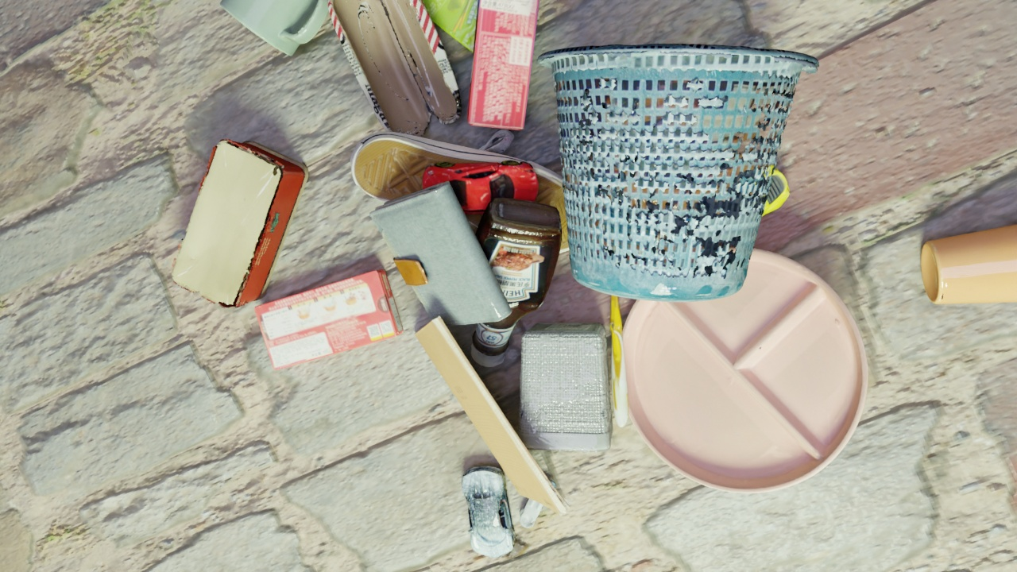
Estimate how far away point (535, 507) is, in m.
0.777
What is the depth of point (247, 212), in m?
0.739
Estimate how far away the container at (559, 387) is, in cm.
73.0
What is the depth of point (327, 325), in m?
0.788
